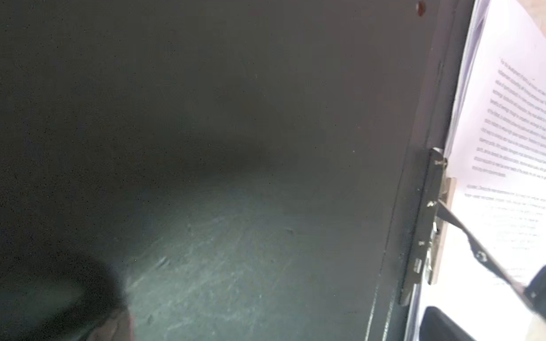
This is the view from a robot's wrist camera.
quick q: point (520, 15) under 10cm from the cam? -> No
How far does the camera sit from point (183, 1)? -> 10cm
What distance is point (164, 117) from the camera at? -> 10cm
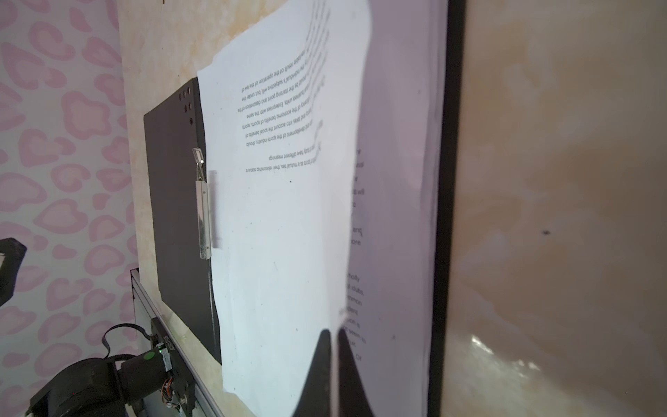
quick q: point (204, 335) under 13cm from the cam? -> No
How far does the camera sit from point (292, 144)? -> 15cm
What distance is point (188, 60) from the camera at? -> 26cm
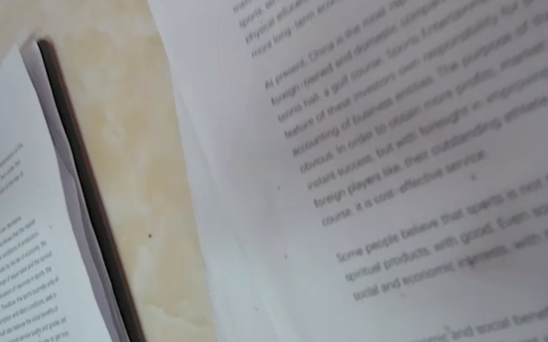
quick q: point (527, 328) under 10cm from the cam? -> No
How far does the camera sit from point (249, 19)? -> 15cm
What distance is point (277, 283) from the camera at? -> 16cm
